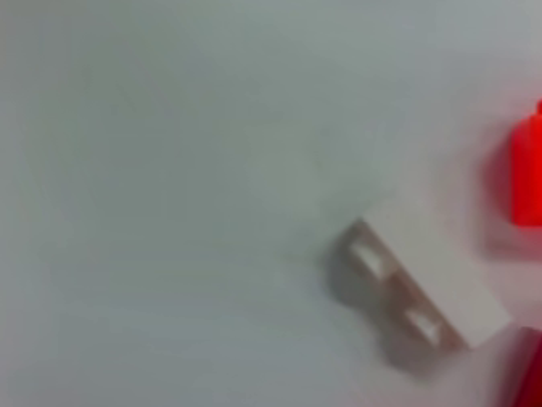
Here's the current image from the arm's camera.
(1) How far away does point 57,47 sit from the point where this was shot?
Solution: approximately 0.197 metres
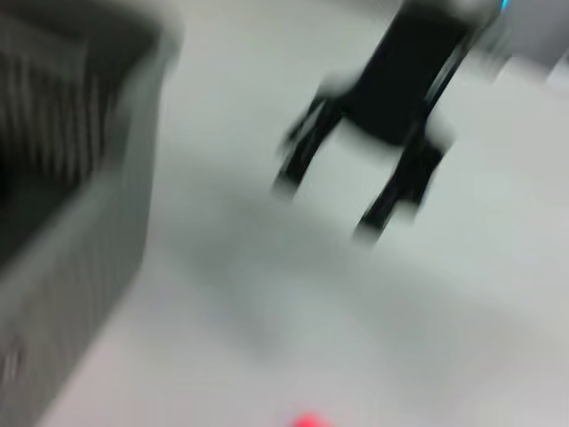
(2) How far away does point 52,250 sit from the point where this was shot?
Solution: approximately 0.188 metres
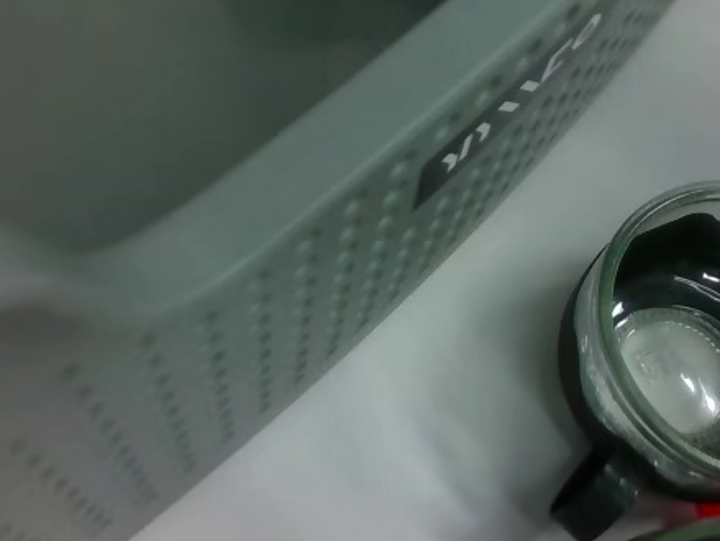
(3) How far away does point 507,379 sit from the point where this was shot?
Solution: approximately 0.274 metres
